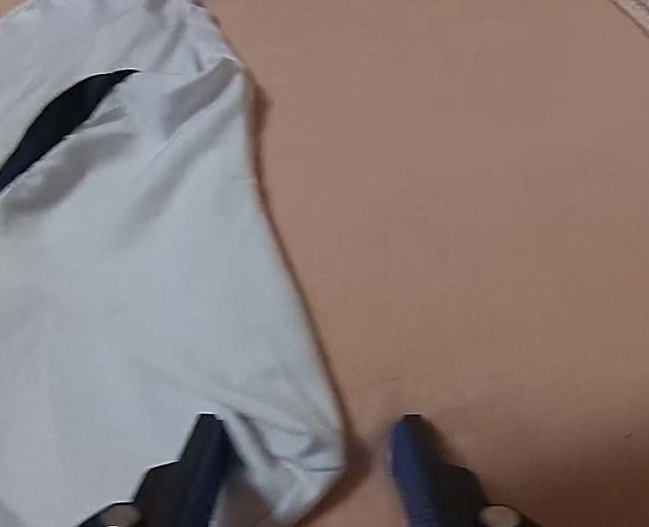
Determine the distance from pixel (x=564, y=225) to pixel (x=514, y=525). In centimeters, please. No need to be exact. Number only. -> 11
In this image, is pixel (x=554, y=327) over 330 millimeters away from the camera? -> no
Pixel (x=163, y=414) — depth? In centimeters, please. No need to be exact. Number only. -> 13
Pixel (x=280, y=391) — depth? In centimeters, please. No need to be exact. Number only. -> 13
